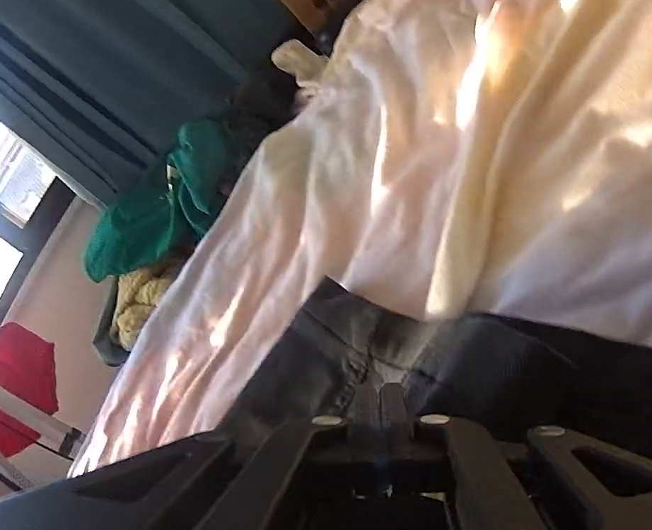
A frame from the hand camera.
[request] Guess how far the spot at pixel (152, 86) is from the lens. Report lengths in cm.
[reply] 153 centimeters
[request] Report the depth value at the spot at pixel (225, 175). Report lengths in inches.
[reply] 49 inches
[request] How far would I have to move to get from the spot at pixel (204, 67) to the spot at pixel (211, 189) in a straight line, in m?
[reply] 0.58 meters
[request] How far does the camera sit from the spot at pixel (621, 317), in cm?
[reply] 17 centimeters
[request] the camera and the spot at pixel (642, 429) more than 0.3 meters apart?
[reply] nope
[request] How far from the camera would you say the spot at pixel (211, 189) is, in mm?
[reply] 1246 millimeters
